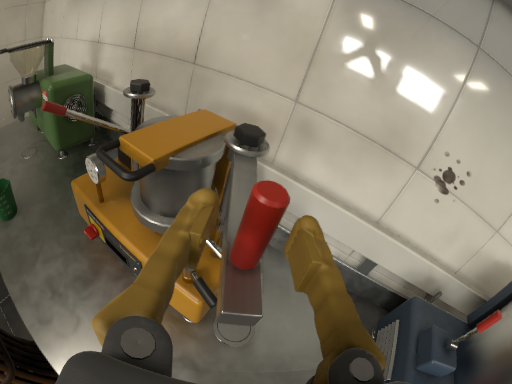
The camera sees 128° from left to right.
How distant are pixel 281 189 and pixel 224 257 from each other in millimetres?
69

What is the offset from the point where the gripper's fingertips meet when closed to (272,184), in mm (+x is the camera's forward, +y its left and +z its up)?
(-8, -11, 24)

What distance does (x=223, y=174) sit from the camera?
18.23 inches

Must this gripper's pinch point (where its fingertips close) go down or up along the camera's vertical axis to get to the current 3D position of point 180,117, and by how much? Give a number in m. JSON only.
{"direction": "up", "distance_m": 0.147}

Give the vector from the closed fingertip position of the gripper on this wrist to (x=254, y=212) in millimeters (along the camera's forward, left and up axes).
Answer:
(-13, -1, 9)

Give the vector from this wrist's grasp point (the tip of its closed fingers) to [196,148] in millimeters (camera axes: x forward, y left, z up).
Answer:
(182, 83, 82)

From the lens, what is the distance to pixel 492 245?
0.35 m

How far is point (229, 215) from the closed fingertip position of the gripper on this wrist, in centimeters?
6.0

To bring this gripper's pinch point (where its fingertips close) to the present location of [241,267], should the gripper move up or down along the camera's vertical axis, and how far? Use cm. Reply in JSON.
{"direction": "down", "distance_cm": 3.2}

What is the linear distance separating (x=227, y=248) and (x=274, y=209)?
66 mm

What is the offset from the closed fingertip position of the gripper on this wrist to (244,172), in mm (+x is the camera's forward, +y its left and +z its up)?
(111, 11, 40)

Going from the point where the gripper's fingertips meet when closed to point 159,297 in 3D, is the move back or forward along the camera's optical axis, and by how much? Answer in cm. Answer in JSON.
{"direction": "back", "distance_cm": 7.2}

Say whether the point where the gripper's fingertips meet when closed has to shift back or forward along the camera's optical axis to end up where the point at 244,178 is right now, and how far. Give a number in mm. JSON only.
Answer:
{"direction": "forward", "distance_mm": 103}

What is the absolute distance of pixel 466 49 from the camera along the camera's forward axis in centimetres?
24.3

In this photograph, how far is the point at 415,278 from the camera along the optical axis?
473mm

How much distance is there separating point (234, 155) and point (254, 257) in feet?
0.51

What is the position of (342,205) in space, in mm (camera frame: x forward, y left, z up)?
(510, -202, -31)

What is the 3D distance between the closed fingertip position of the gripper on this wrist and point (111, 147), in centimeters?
24.8

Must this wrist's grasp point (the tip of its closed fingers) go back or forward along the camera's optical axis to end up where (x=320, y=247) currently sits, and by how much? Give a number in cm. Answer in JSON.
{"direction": "back", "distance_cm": 2.2}

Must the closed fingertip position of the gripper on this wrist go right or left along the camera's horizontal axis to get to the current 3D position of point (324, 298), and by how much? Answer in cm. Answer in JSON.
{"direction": "right", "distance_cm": 3.1}
